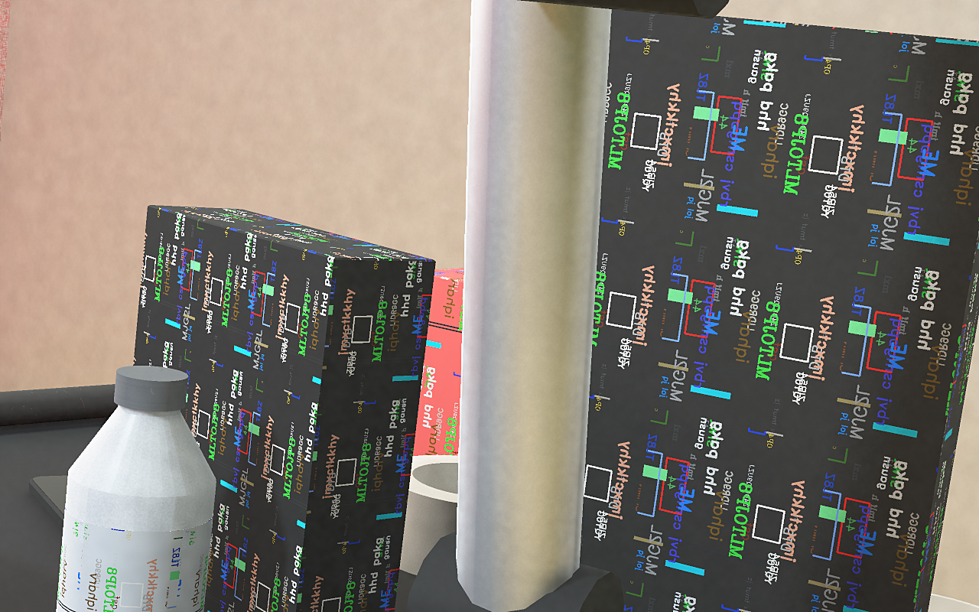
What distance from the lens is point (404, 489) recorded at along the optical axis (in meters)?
0.688

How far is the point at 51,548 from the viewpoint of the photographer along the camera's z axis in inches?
33.25

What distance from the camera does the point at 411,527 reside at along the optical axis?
876mm

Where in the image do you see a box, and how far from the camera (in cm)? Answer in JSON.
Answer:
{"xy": [291, 398], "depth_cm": 66.1}

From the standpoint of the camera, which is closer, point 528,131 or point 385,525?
point 528,131

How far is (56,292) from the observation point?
4.304 metres

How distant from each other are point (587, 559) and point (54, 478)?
0.402 meters

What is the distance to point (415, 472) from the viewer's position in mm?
929

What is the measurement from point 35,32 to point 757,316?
3973 millimetres

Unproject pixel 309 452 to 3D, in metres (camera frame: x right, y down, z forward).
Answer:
(-0.078, 0.064, 0.651)

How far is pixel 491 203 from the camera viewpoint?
0.477 metres

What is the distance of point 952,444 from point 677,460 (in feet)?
0.400

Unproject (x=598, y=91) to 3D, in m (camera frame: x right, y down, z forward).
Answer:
(0.034, -0.067, 0.471)

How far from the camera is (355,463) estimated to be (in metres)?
0.666

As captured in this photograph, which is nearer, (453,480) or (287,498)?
(287,498)

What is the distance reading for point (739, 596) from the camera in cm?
67.8

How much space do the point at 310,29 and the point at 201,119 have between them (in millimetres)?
430

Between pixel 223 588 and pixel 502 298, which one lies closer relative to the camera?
pixel 502 298
